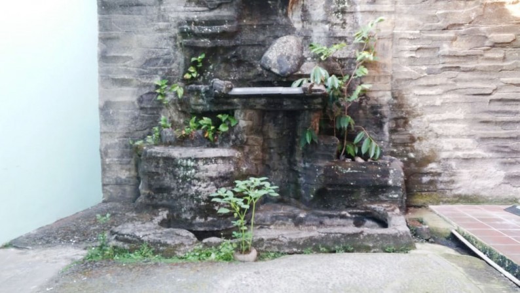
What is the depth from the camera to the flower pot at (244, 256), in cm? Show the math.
Opposite edges: (234, 258), (257, 252)
Actual span parallel to the image plane: about 17.0 cm
Span in pixels = sqrt((257 - 234)^2 + (258 - 252)^2) = 24 px
Focal length: about 390 px
Distance from the camera = focal length * actual span / span in pixels = 390 * 17.0 / 24 = 276.2 cm
